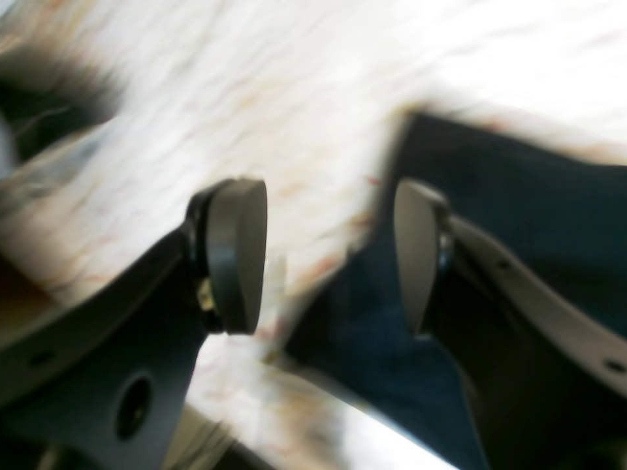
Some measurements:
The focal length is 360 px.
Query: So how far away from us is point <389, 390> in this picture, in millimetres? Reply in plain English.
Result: Point <389, 390> appears at a camera distance of 252 millimetres.
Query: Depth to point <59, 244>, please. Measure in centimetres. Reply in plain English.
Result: The distance from the camera to point <59, 244> is 32.2 centimetres.
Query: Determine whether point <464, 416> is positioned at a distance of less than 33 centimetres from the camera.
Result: yes
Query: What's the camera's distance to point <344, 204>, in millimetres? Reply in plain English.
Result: Seen from the camera, point <344, 204> lies at a depth of 261 millimetres.
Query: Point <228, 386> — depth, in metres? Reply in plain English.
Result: Relative to the camera, point <228, 386> sits at a depth of 0.282 metres.
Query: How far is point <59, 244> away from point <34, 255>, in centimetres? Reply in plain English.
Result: The distance separating point <59, 244> and point <34, 255> is roughly 2.8 centimetres.
